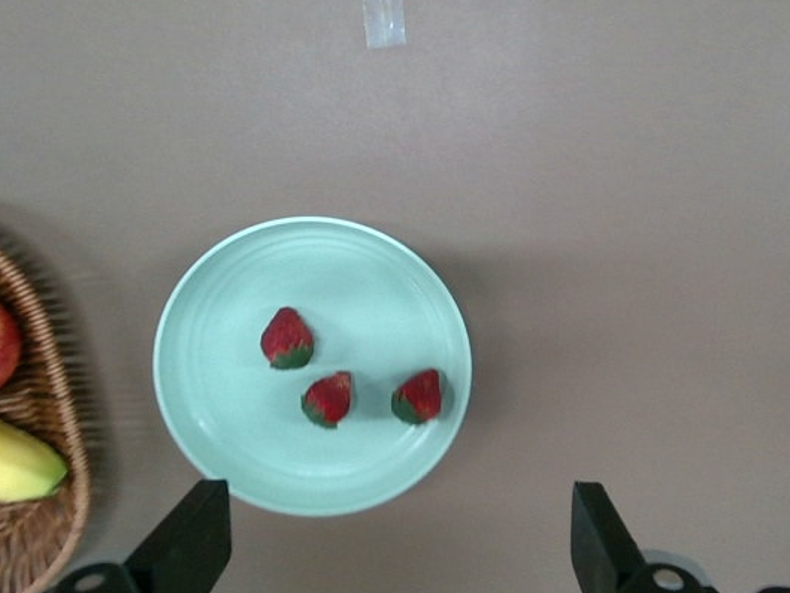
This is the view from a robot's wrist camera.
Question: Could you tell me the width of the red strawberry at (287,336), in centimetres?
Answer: My estimate is 3.1 centimetres.

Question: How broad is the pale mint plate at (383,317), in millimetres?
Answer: 197 millimetres

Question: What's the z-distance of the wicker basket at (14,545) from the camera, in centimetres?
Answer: It's about 38.2 centimetres away.

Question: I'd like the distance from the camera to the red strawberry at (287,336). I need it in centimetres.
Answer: The red strawberry at (287,336) sits about 35.4 centimetres away.

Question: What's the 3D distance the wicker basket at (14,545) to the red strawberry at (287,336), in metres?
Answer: About 0.239 metres, straight-line.

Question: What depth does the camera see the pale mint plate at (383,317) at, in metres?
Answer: Roughly 0.381 metres.

